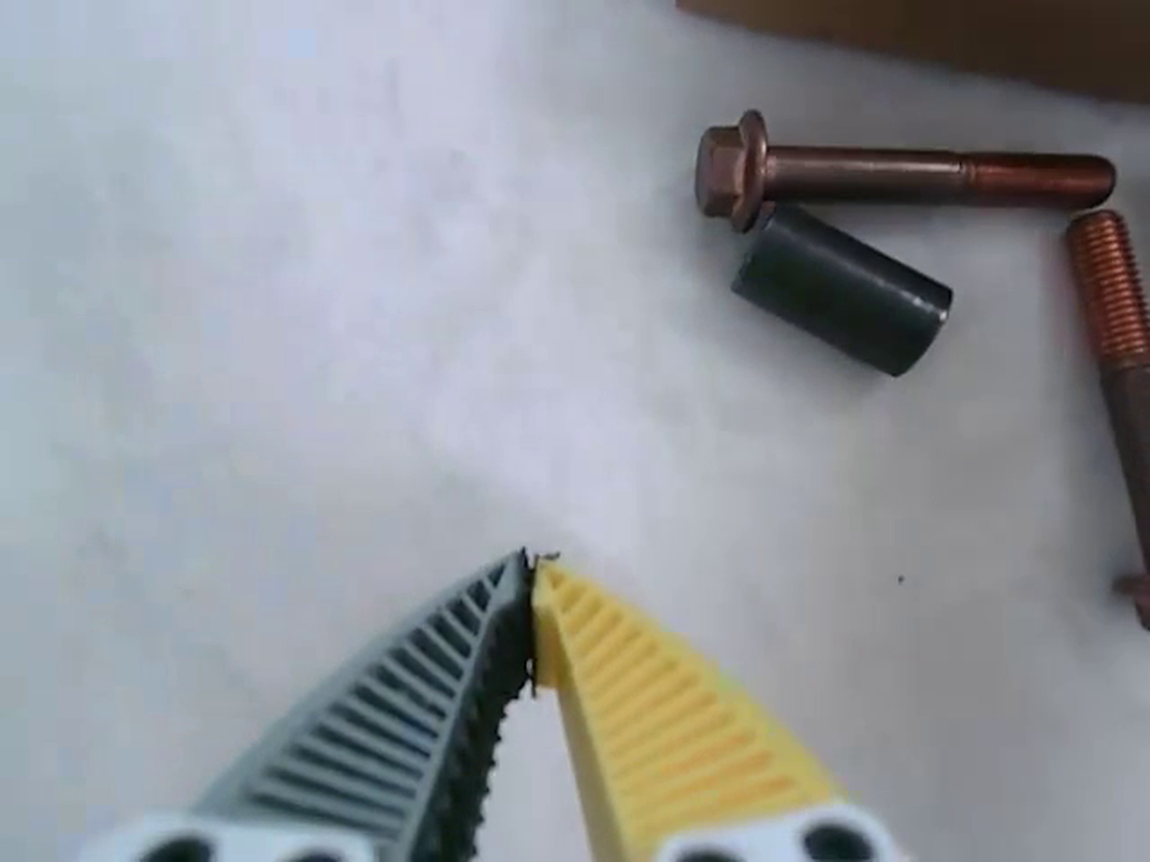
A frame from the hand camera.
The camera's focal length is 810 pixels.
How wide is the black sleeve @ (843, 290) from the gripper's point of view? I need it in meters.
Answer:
0.018 meters.
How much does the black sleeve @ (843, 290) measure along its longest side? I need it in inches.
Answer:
1.4 inches.
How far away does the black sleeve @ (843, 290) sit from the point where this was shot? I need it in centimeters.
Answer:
14.0 centimeters.
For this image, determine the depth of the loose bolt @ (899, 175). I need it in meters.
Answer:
0.147 meters.
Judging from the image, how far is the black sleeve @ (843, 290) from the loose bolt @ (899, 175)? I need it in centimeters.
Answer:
2.6 centimeters.
